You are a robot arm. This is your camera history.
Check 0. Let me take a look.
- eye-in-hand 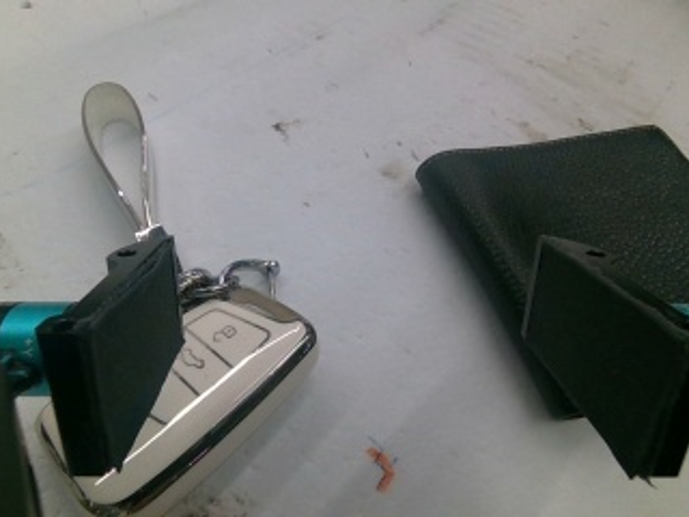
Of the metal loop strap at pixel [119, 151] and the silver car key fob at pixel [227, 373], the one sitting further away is the metal loop strap.
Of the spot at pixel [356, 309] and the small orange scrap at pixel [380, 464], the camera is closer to the small orange scrap at pixel [380, 464].
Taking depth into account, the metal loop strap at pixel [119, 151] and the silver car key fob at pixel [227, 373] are 0.112 m apart.
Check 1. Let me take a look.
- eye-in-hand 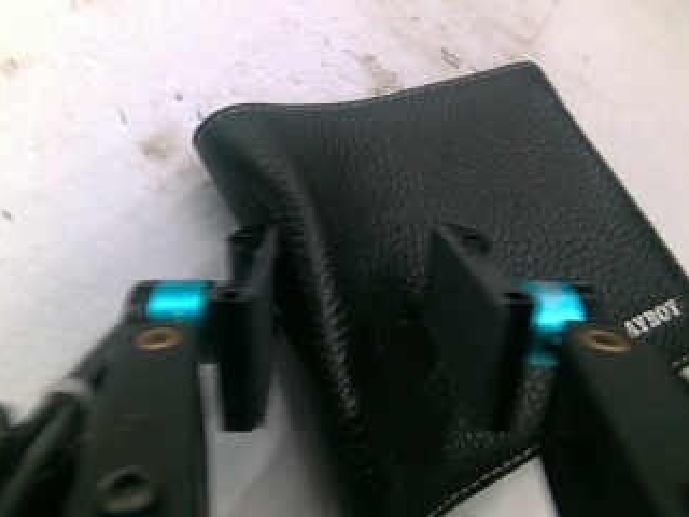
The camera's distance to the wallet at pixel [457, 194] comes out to 0.126 m.
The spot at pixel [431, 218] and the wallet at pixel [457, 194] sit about 0.014 m from each other.
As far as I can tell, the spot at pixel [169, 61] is 0.135 m from the camera.
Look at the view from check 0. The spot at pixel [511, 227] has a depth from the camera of 0.165 m.
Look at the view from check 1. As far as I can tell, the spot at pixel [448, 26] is 0.175 m from the camera.
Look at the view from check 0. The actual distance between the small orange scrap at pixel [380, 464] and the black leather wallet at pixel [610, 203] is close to 0.128 m.
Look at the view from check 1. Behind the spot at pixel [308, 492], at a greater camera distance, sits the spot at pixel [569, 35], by 0.093 m.
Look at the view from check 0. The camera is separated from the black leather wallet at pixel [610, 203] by 0.180 m.
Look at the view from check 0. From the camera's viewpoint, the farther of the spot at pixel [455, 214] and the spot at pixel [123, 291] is the spot at pixel [455, 214].
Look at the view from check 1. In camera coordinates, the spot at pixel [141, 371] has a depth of 0.058 m.
